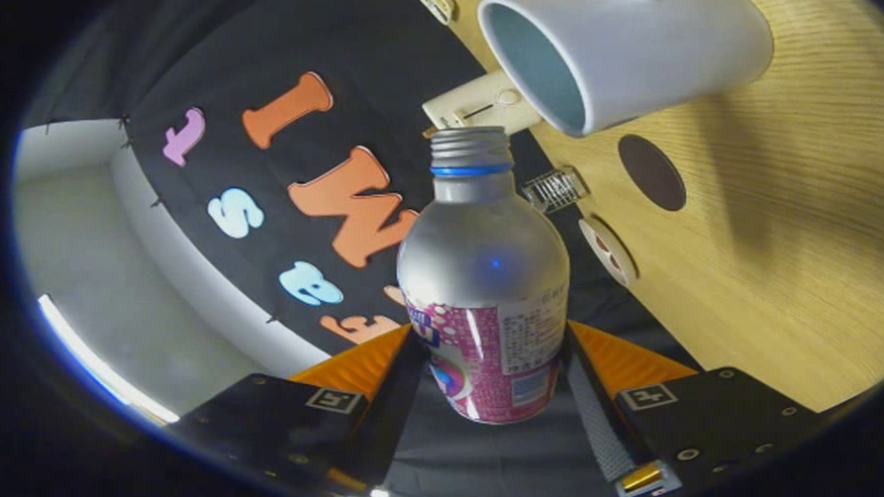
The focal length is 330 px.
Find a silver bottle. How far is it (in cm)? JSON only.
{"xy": [484, 267], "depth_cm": 10.1}
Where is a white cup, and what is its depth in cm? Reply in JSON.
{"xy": [622, 42], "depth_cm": 8.4}
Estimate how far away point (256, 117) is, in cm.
74.8
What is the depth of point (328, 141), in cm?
83.0
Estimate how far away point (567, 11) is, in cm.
8.3
